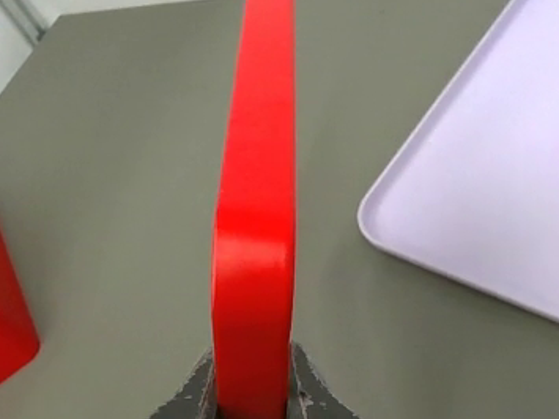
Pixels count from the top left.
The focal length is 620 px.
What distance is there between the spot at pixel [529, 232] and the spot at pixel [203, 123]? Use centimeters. 33.0
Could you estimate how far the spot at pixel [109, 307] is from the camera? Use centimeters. 50.7
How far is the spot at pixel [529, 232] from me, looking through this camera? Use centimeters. 41.5
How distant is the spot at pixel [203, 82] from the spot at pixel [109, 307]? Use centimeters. 27.0
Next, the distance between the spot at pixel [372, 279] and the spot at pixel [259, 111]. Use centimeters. 33.8
